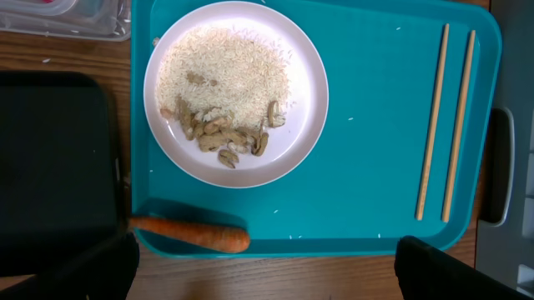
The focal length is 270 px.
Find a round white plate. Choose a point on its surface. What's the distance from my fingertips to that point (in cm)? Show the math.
Where the fingertips would meet: at (265, 246), depth ≈ 9.5 cm
Round white plate: at (245, 17), depth ≈ 26.9 cm
Ahead = object depth - fingertip depth = 26.9 - 9.5 = 17.4 cm
Right of the fingertips ≈ -2.1 cm
Down from the fingertips ≈ -16.7 cm
Total distance = √(ahead² + right² + down²) = √(17.4² + (-2.1)² + (-16.7)²) = 24.2 cm
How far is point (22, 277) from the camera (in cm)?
28.7
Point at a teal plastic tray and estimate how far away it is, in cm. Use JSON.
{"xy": [336, 209], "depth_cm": 33.1}
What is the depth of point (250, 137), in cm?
28.6
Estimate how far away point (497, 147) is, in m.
0.337
